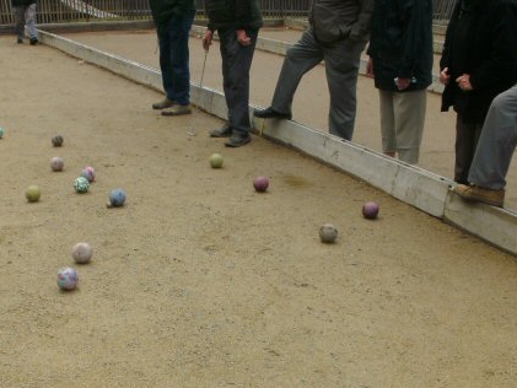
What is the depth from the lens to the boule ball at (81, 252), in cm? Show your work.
Opposite edges: (82, 242), (82, 264)
True size across the line of sight ≈ 14.6 cm
Apparent size = 264 - 242 = 22 px
Focal length ≈ 760 px
Distance = focal length * true size / apparent size = 760 * 14.6 / 22 = 504.4 cm
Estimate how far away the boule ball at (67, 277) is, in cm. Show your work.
Opposite edges: (67, 266), (67, 291)
True size across the line of sight ≈ 14.8 cm
Apparent size = 291 - 266 = 25 px
Distance = focal length * true size / apparent size = 760 * 14.8 / 25 = 449.9 cm
